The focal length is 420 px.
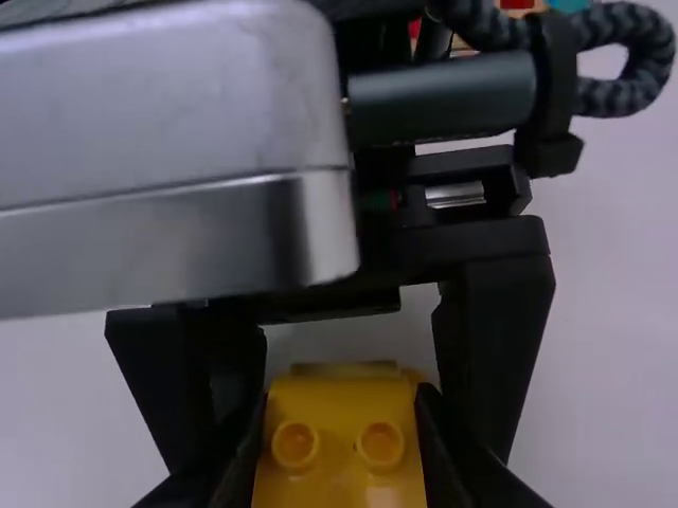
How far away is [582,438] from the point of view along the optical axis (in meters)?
0.127

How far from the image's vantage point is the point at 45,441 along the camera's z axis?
147mm

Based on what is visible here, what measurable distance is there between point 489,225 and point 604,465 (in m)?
0.089

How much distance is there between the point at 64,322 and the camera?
18.4 centimetres

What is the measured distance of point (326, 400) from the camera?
90mm

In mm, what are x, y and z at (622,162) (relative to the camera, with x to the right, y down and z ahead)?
(148, -51, 215)

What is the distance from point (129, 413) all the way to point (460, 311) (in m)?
0.127

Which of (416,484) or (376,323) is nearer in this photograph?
(416,484)

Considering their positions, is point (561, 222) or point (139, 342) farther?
point (561, 222)

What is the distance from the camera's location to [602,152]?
223mm

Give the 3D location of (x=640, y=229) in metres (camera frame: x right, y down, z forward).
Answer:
(0.133, -0.013, 0.183)

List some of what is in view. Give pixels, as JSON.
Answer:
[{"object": "yellow block", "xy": [339, 466]}]

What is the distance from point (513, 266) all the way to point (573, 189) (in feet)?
0.485

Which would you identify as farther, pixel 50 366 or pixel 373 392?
pixel 50 366

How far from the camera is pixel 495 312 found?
3.41 inches

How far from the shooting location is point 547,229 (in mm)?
189

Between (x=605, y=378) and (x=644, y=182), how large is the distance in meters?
0.118

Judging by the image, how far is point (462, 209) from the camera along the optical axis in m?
0.102
